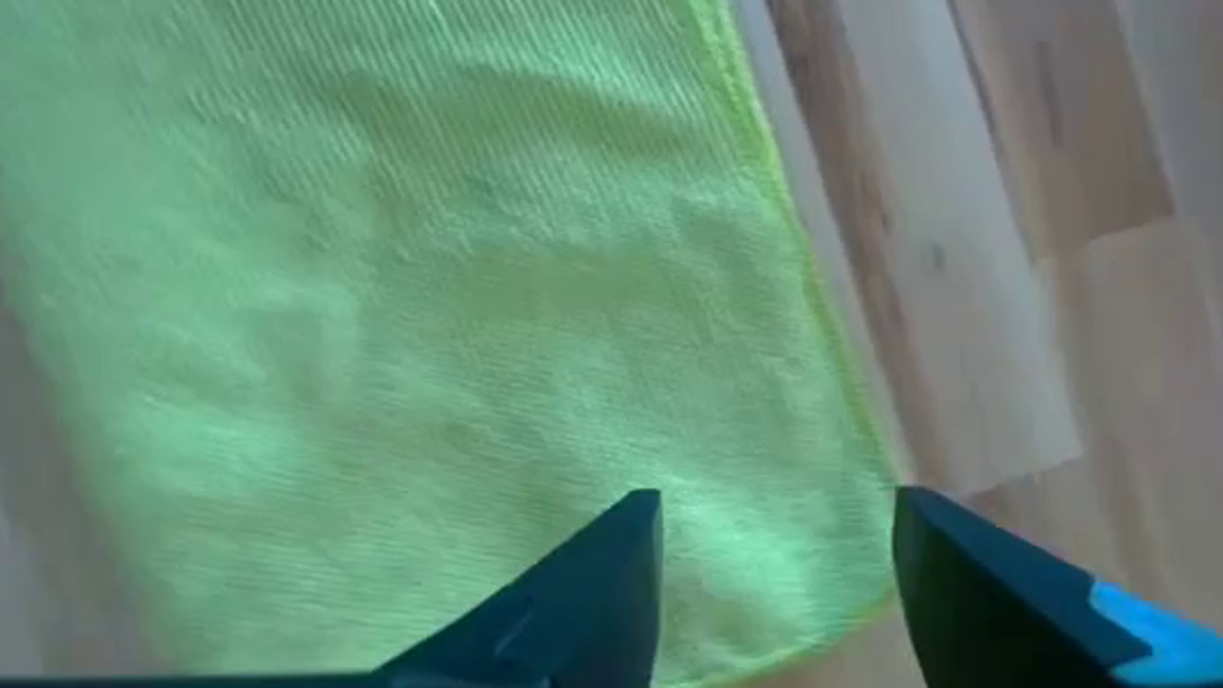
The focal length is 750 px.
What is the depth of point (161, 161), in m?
0.151
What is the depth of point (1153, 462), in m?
0.184
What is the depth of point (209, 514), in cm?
15.1
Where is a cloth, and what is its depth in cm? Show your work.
Location: (414, 278)
Edge pixels: (33, 340), (840, 340)
Size in pixels = 840 - 33 = 807 px
True size ≈ 16.7 cm
Depth = focal length * true size / size in pixels = 750 * 16.7 / 807 = 15.5 cm
